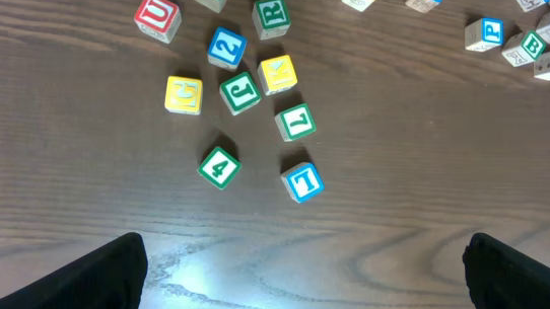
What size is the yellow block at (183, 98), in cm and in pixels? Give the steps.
Actual size ~ 3.3 cm
Edges: (181, 113), (186, 78)
Size in the image = sqrt((186 - 181)**2 + (113 - 78)**2) = 35 px
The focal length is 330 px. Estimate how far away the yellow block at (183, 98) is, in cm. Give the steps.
Depth = focal length * actual size / size in the image = 330 * 3.3 / 35 = 31.1 cm
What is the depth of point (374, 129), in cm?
38.1
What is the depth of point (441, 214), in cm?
39.6
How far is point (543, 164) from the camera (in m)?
0.439
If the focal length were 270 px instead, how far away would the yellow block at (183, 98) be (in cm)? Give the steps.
Depth = focal length * actual size / size in the image = 270 * 3.3 / 35 = 25.5 cm
